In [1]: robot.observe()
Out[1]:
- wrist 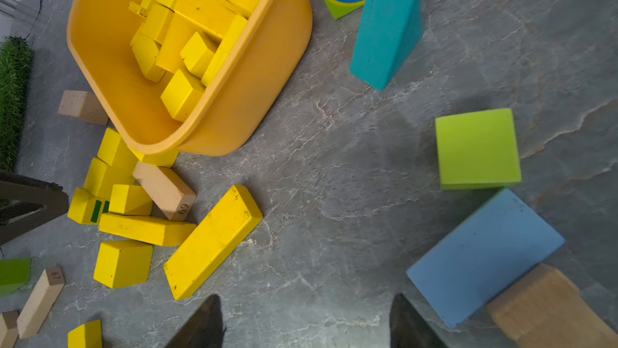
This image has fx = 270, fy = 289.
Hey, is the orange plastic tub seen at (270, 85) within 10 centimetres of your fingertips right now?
No
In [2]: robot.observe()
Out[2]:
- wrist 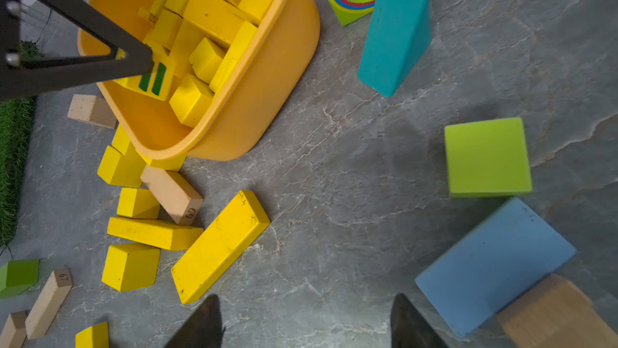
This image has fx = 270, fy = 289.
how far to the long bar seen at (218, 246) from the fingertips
12.0 centimetres
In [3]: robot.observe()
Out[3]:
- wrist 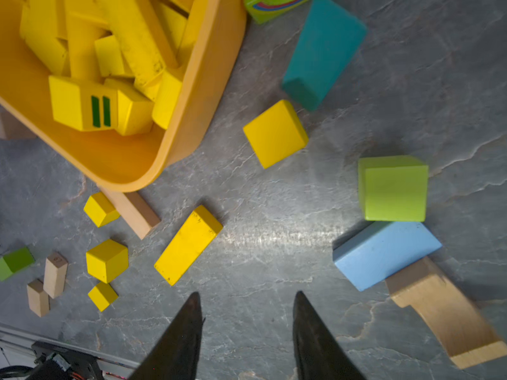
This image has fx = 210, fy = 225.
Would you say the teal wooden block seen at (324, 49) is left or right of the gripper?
Right
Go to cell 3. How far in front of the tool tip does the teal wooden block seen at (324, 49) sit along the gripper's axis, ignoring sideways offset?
6.9 centimetres
